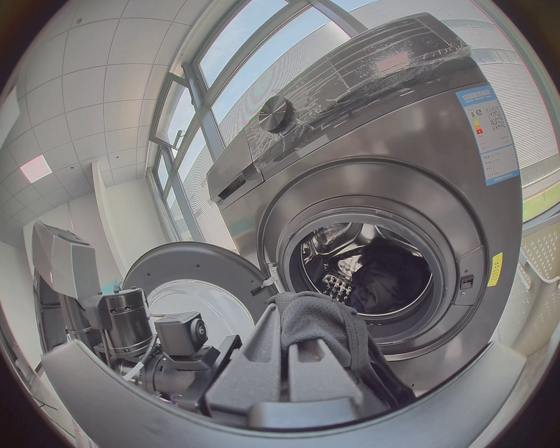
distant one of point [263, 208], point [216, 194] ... point [216, 194]
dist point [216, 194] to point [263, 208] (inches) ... 6.0
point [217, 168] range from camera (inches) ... 13.6
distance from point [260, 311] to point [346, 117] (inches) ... 16.1
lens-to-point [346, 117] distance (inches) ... 6.0
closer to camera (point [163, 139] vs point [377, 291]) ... point [377, 291]
